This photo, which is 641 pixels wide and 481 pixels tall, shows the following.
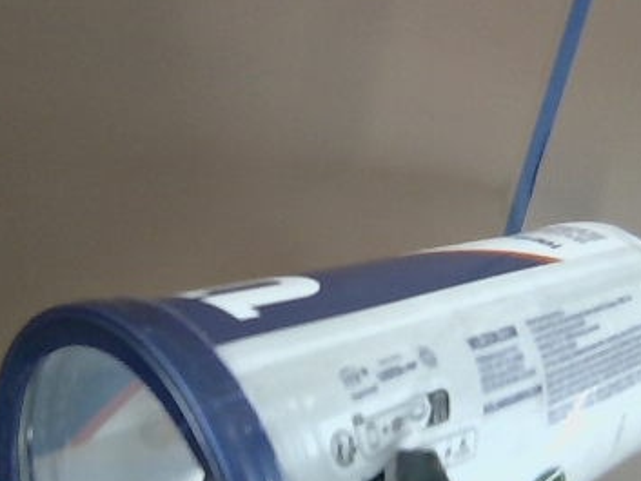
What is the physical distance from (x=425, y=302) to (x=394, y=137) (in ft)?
0.30

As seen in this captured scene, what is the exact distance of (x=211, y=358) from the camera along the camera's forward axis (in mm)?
132

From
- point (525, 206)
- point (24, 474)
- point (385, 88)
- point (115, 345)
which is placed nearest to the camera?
point (115, 345)

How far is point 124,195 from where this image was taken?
200 mm

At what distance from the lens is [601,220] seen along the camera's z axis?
0.34 m

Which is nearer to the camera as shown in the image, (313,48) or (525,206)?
(313,48)

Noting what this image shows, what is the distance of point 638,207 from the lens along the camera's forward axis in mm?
353

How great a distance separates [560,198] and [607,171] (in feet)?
0.09

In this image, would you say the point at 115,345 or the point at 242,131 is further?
the point at 242,131

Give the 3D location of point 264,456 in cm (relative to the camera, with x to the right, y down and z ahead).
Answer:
(-0.8, 3.3, 12.6)

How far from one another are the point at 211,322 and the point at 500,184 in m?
0.17

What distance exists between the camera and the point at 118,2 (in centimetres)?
18.7

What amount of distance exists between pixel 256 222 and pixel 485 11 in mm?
98

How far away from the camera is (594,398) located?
0.19 m

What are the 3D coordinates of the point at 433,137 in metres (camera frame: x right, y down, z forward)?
(0.034, -0.031, 0.264)

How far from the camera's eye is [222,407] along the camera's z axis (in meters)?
0.13

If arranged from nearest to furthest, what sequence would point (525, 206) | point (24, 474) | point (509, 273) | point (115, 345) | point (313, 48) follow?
point (115, 345) < point (24, 474) < point (509, 273) < point (313, 48) < point (525, 206)

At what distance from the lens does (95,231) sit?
198mm

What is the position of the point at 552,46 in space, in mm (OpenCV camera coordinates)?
(75, -63, 288)

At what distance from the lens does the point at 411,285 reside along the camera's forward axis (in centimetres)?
17.7

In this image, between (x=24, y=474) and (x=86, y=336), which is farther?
(x=24, y=474)

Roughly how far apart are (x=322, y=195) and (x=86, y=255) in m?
0.07

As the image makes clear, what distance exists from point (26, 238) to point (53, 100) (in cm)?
3.1
